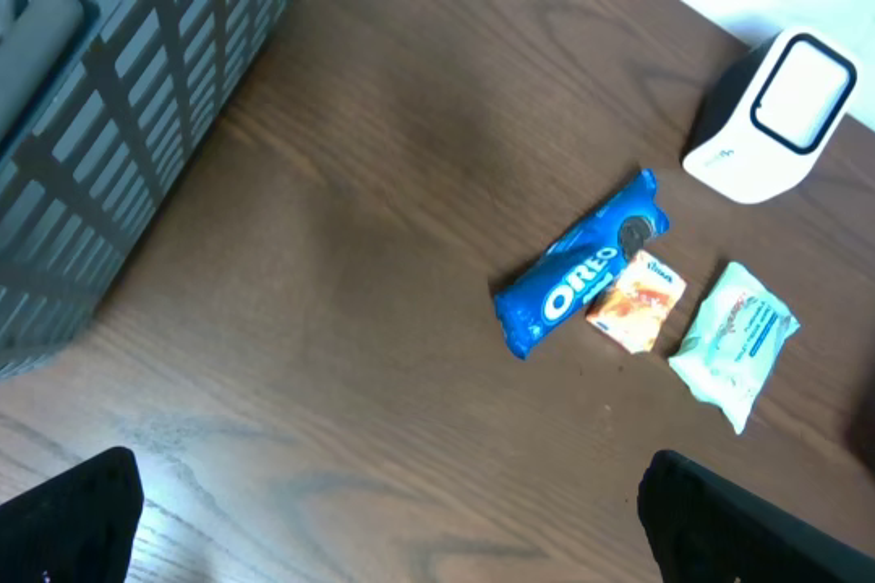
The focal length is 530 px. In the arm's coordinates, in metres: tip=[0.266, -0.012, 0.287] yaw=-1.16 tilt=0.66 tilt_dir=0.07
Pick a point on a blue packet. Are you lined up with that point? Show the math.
Blue packet: pixel (584, 259)
Where the gripper would land if it went straight down: (282, 401)
Error right in the image ≈ 0.227 m
Error up in the image ≈ 0.110 m
Image right, in the arm's axes = (cos(yaw), sin(yaw)) = (cos(-1.16), sin(-1.16)) = (0.399, -0.917)
Image up, in the arm's axes = (-sin(yaw), cos(yaw)) = (0.917, 0.399)
Move = error right · image right + error up · image up = 0.227 · (0.399, -0.917) + 0.110 · (0.917, 0.399) = (0.191, -0.164) m
Target = tip + move = (0.266, -0.012) + (0.191, -0.164) = (0.457, -0.176) m
Distance to move = √(0.191² + (-0.164)²) = 0.252 m
Lined up (within 0.02 m)? 0.252 ≥ 0.02, so no
